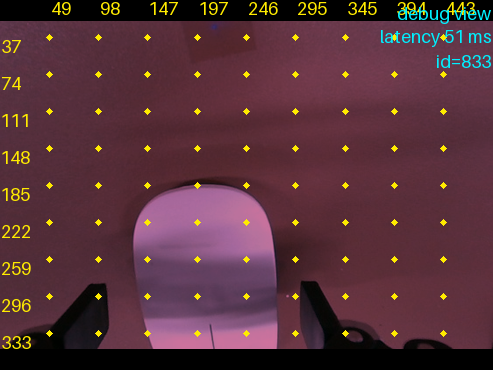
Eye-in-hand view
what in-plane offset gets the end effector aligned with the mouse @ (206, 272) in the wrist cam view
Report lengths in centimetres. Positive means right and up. 0.2, 1.7
